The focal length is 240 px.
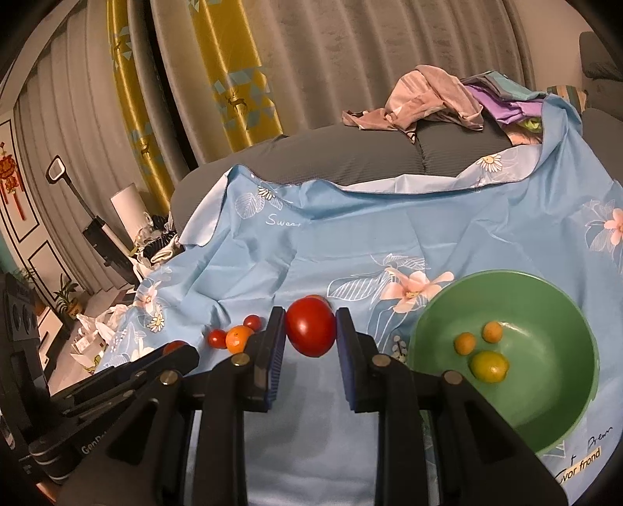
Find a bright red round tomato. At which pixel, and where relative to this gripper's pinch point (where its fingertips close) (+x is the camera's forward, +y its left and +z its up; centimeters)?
[310, 325], offset (-2.3, 0.2, 0.4)

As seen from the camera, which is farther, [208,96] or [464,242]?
[208,96]

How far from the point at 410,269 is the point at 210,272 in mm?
412

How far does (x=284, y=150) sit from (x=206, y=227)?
1.011 ft

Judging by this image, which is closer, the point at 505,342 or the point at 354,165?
the point at 505,342

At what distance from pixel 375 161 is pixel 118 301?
1.706 m

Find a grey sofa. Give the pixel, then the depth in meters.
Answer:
(351, 160), 0.540 meters

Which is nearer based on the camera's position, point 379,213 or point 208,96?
point 379,213

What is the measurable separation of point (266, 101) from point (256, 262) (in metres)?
0.777

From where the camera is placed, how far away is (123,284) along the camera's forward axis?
136.7cm

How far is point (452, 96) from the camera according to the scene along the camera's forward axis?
0.393m

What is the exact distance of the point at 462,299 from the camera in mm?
221

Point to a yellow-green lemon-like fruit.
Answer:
(489, 366)

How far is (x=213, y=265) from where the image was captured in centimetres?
52.2

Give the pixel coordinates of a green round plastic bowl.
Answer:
(553,404)

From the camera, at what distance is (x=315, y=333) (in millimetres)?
105

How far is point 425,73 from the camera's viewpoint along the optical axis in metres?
0.427

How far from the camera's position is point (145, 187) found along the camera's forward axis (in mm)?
1071

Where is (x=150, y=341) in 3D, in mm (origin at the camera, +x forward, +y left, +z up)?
(347, 300, -161)

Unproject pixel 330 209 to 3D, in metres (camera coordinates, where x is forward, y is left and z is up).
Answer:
(0.556, -0.042, 0.107)

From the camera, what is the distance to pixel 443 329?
230 millimetres
